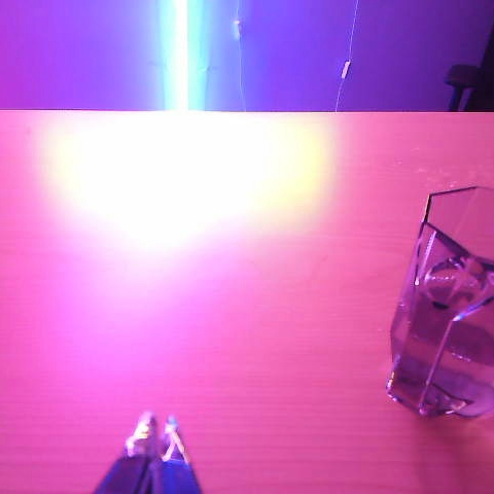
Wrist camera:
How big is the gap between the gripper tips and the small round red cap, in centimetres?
The camera can't see the small round red cap from here.
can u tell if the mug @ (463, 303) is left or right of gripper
The answer is right.
